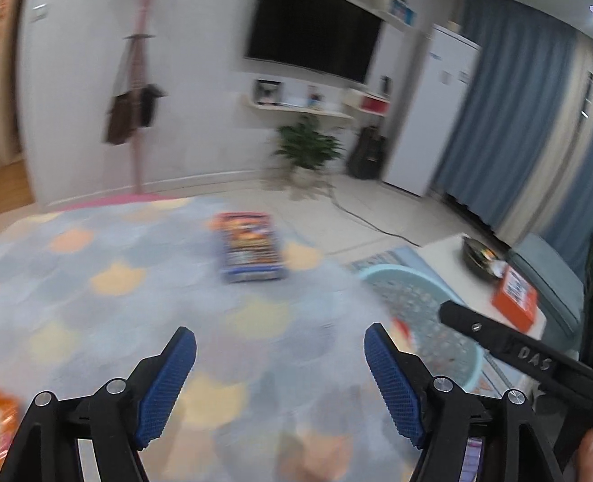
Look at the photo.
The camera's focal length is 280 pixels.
Pick the nearer of the orange box near (516, 294) and the patterned tablecloth near (101, 321).
Answer: the patterned tablecloth
Pick the nearer of the white low table near (451, 262) and the basket near (426, 303).
Answer: the basket
Pick the nearer of the surface at (297, 255) and the surface at (274, 178).
Answer: the surface at (297, 255)
Pick the nearer of the surface at (206, 46) and the surface at (320, 130).
Answer: the surface at (206, 46)
Pick the nearer of the surface at (372, 197) and the surface at (165, 169).
Answer: the surface at (165, 169)
How far do you reckon the surface at (206, 46) is from the basket near (426, 303)?
Answer: ~165 cm
Give the depth of the surface at (130, 178) relative to the camera.
Answer: ~150 cm
Can you measure the white low table near (451, 262) to the orange box near (516, 294)?
Answer: ~34 cm
